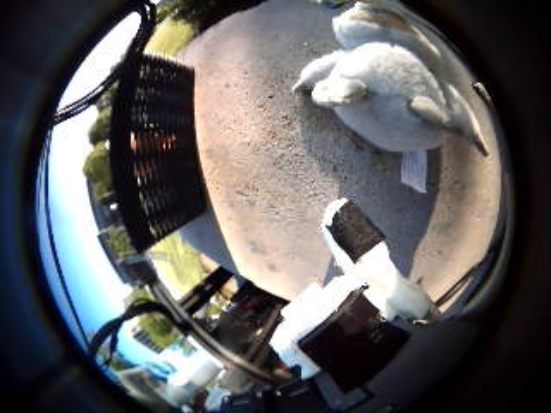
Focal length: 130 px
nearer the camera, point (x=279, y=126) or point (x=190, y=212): point (x=279, y=126)
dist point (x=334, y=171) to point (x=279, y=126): 7 centimetres
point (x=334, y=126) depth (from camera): 10 centimetres
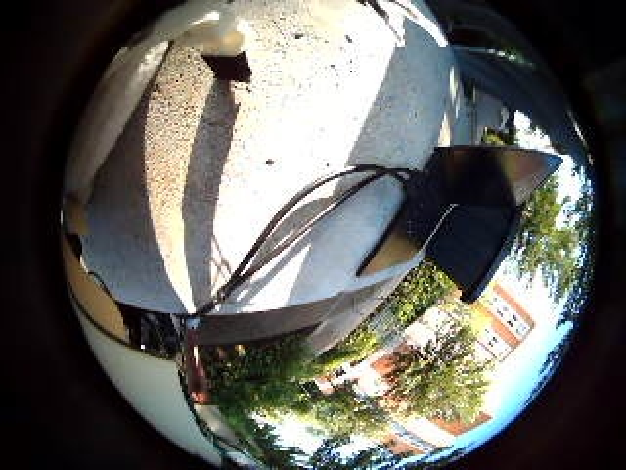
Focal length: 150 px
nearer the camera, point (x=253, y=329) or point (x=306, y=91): point (x=306, y=91)
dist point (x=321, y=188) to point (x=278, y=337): 213 centimetres
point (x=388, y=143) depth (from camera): 13 centimetres
